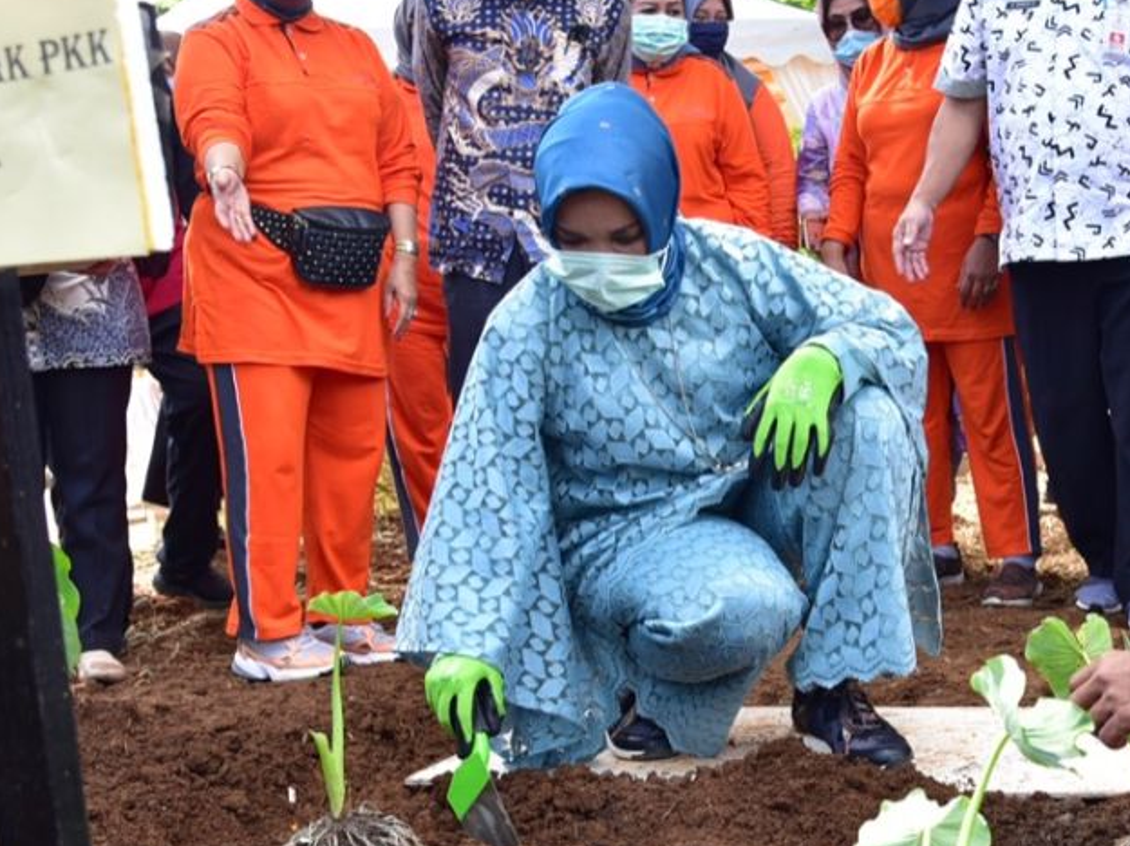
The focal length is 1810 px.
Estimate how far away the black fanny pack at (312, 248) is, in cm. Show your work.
Edge pixels: (254, 223), (390, 227)
Physical size ≈ 31.5 cm
Apparent size = √((390 − 254)² + (227 − 223)²) = 136 px
Depth = focal length × physical size ÷ apparent size = 1810 × 31.5 ÷ 136 = 419.2 cm
